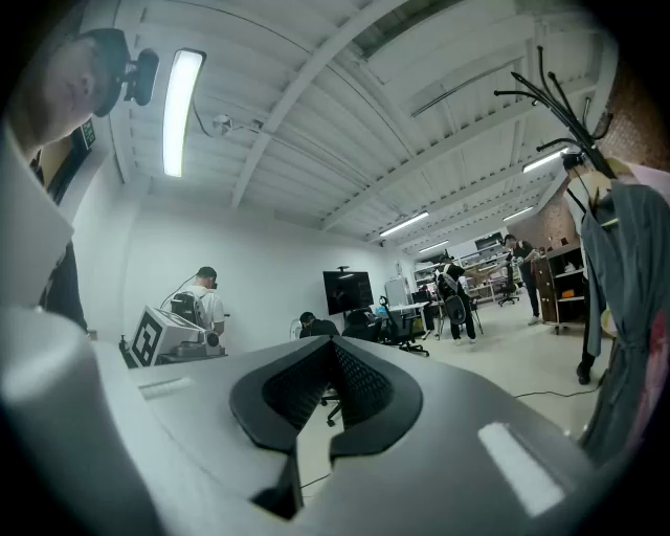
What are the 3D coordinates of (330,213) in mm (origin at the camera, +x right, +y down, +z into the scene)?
(-94, -994, 3114)

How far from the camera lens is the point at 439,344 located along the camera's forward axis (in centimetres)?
238.2

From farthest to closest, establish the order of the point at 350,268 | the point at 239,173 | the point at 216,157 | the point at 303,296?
the point at 350,268 > the point at 303,296 > the point at 239,173 > the point at 216,157

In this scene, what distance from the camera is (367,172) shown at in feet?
7.086

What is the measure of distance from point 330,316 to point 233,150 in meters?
2.849

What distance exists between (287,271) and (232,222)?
1136mm

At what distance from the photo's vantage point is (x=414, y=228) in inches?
169.70

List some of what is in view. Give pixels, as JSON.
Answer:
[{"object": "coat rack", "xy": [554, 102]}, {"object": "grey garment", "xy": [626, 304]}]

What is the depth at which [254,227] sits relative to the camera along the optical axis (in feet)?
7.587

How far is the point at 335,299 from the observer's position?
2484 millimetres

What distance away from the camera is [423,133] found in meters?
1.510

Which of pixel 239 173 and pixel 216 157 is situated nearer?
pixel 216 157

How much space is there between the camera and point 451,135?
4.852 feet

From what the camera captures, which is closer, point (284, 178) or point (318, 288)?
point (284, 178)

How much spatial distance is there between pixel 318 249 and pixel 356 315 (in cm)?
192.0

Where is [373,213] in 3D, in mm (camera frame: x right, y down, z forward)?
(834, -1070, 3306)

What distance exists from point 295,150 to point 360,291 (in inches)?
99.17

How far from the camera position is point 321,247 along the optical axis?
319.6 centimetres
